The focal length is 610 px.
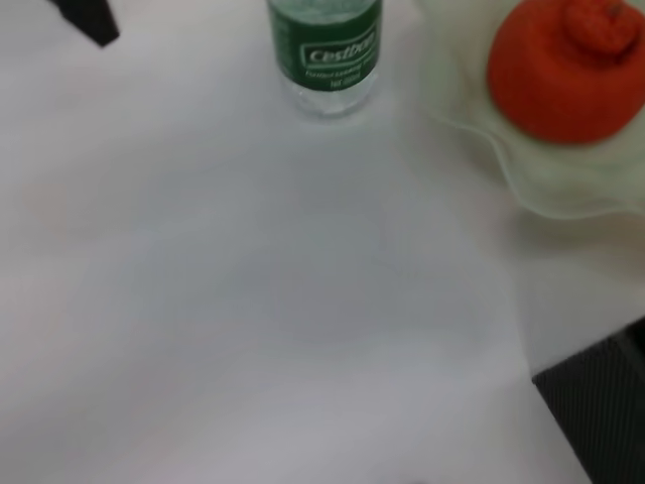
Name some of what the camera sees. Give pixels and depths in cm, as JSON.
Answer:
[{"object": "orange", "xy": [565, 70], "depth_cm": 31.4}, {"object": "bottle", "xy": [325, 49], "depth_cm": 30.4}]

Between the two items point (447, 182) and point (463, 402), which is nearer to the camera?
point (463, 402)

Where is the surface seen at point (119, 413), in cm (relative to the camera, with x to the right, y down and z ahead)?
(-10.3, 8.4, 30.3)

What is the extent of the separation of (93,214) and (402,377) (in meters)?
0.192

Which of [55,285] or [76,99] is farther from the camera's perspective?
[76,99]

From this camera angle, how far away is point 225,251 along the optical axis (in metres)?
0.335

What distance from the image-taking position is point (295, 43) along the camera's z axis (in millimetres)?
305

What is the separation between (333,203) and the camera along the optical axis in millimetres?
345

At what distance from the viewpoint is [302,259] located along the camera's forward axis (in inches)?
13.08

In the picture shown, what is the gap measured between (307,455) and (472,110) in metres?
0.213

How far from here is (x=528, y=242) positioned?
33.4 cm

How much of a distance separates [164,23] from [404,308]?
23.9 centimetres

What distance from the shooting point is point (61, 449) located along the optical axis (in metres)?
0.297

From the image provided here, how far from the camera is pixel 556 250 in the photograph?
1.088 ft

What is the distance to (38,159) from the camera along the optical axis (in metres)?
0.358

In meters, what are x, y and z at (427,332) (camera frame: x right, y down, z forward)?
(0.051, 0.046, 0.316)

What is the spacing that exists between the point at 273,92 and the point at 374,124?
65mm

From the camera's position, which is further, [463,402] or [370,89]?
[370,89]
